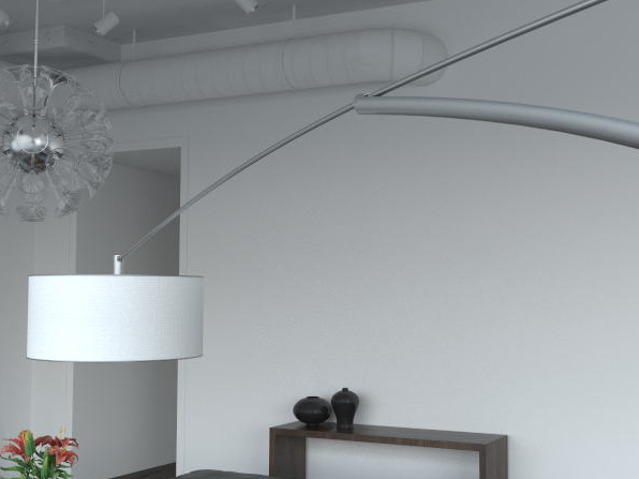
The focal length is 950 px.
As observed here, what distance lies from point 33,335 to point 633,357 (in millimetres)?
3716

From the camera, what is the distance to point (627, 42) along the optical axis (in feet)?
17.1

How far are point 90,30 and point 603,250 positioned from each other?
3758 mm

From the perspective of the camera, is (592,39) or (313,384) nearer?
(592,39)

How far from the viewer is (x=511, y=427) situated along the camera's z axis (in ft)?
17.8

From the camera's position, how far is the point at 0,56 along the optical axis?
22.4ft

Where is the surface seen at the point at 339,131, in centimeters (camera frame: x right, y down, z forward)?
(13, -69, 608)

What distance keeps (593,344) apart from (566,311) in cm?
24

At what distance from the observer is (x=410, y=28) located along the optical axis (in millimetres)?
5868

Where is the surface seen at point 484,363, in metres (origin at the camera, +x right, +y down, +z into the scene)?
(0.96, 0.73, 5.53)

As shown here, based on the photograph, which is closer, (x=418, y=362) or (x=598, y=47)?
(x=598, y=47)

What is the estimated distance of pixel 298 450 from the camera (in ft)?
19.5

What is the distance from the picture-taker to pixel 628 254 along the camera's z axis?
5.16m

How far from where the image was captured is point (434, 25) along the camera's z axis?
579 centimetres

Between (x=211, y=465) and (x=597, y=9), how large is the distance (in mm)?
3800

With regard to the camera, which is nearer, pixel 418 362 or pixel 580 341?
pixel 580 341

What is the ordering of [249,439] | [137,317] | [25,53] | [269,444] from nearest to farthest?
[137,317] < [269,444] < [249,439] < [25,53]

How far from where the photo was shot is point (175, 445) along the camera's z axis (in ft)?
26.5

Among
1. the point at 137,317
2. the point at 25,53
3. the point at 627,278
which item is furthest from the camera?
the point at 25,53

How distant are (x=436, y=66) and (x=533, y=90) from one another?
175 inches

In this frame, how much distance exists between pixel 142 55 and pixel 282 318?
2.22 metres

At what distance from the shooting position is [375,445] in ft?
19.2

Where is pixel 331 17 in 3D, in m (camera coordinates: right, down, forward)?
(0.08, -1.44, 6.15)
